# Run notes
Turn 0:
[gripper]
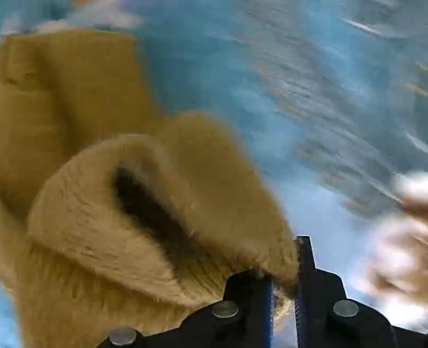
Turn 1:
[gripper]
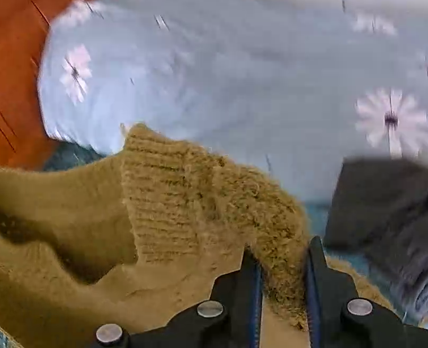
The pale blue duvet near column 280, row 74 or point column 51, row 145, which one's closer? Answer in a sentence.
The pale blue duvet near column 280, row 74 is the nearer one.
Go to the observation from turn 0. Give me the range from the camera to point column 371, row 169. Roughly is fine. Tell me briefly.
21 centimeters from the camera.
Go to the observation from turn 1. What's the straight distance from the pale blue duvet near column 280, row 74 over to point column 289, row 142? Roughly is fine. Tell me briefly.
Approximately 21 centimeters.
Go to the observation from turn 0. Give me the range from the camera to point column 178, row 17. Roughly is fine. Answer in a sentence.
I'd say 23 centimeters.
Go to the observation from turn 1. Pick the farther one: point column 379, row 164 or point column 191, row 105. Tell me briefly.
point column 191, row 105
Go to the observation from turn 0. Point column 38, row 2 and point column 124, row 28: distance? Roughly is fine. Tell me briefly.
Just about 14 centimeters.
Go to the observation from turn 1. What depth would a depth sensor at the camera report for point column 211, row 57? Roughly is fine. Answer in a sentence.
It's roughly 87 centimeters from the lens.
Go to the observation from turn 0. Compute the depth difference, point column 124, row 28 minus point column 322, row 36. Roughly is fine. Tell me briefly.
5 centimeters behind.
